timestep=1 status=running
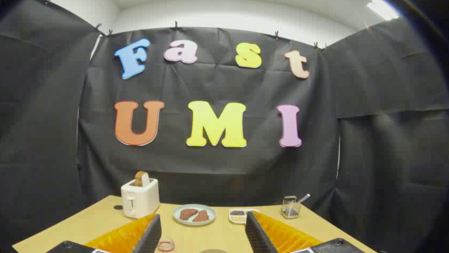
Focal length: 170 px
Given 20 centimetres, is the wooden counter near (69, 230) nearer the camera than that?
Nope.

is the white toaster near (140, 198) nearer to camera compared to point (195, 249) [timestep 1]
Nope.

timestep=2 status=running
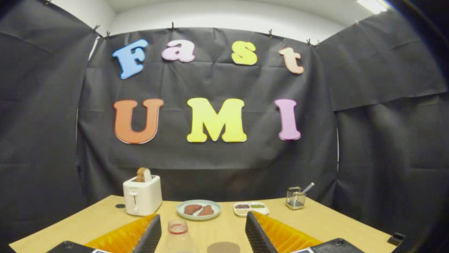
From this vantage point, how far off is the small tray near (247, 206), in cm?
Approx. 70.7 centimetres.

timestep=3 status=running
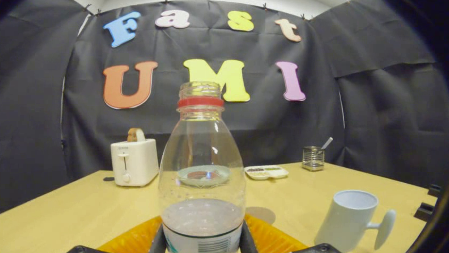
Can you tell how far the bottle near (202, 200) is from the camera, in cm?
Approx. 9.2 centimetres.

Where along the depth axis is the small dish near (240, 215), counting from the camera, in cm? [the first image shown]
Approx. 69.4 centimetres.

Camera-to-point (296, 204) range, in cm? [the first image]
Approx. 70.4 centimetres.

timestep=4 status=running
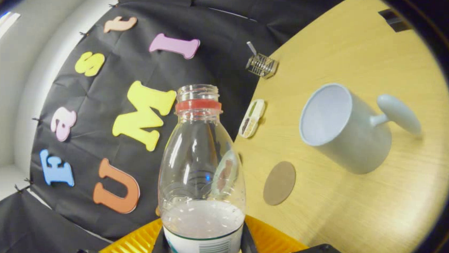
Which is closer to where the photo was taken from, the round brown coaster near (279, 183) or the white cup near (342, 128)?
The white cup.

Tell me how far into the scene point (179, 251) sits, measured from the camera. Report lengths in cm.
Approx. 8.4 centimetres.

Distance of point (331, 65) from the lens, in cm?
Approx. 33.9 centimetres.

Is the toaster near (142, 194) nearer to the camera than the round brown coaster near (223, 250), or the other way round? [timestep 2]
The round brown coaster.

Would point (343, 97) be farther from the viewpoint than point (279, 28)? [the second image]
Nope.

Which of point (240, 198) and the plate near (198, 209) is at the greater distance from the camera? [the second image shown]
Point (240, 198).

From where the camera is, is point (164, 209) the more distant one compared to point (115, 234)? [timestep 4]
Nope.

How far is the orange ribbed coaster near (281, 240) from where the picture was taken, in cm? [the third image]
Approx. 8.4 centimetres.

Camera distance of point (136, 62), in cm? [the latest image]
Approx. 83.2 centimetres.

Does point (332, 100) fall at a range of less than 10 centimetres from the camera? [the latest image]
Nope.

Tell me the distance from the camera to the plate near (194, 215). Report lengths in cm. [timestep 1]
Approx. 67.0 centimetres.

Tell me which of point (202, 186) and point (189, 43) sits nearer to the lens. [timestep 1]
Point (202, 186).

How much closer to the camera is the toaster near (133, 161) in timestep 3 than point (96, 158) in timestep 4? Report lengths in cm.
27.6 centimetres.

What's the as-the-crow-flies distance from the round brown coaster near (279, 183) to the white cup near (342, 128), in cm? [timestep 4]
Approx. 26.6 centimetres.

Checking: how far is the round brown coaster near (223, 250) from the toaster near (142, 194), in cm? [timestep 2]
Approx. 39.1 centimetres.

